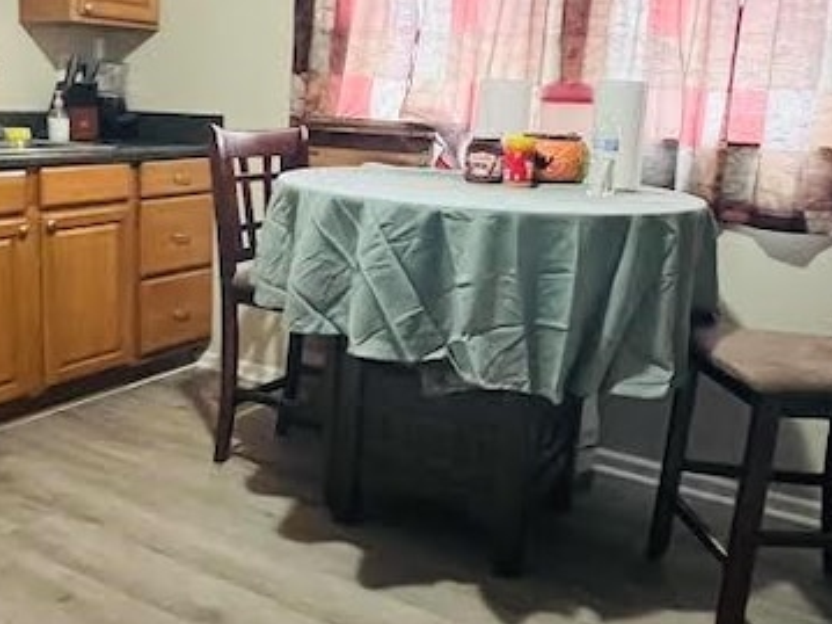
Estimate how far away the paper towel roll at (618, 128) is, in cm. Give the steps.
Endpoints: (621, 79), (614, 191)
Real span ≈ 27.6 cm
Apparent span = √((621 - 614)² + (191 - 79)²) = 112 px
Focal length ≈ 940 px
Depth = focal length × real span / apparent span = 940 × 27.6 / 112 = 231.6 cm
